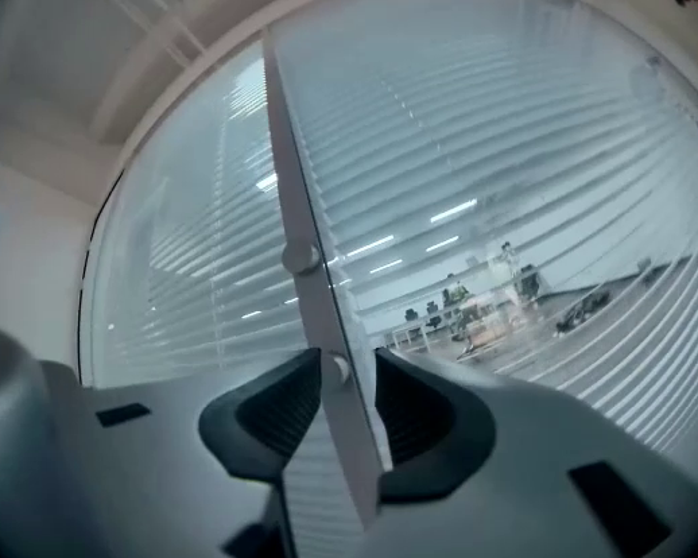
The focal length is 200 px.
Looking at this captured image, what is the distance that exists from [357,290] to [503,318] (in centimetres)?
13.7

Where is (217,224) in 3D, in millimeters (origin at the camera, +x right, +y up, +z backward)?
(-216, 85, -290)

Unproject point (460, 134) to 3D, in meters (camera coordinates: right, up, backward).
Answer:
(0.132, 0.165, -0.184)

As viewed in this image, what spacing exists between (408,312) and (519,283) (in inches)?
4.15

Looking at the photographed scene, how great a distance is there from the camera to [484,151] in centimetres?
17.4

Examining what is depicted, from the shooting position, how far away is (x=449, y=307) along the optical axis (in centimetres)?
17.3

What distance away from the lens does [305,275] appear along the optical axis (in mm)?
181

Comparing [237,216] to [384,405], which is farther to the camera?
[237,216]

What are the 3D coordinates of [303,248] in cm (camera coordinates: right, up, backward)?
(-3.9, 2.6, -17.0)

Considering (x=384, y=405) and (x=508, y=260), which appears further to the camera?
(x=508, y=260)

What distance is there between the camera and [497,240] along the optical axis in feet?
0.54

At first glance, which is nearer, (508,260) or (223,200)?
(508,260)

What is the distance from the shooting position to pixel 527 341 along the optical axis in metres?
0.14

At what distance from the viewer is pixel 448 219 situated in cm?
18.3

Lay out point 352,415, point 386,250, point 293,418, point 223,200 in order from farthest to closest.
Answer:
point 223,200
point 386,250
point 352,415
point 293,418

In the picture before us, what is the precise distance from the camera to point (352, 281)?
20.5cm

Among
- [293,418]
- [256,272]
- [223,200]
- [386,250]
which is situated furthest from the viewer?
[223,200]

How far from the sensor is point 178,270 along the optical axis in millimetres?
312

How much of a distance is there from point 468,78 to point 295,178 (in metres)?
0.29

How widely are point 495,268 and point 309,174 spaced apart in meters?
0.23

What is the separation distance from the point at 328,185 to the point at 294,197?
2.01 inches

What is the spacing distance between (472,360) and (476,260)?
0.09 m

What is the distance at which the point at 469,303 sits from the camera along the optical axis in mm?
168
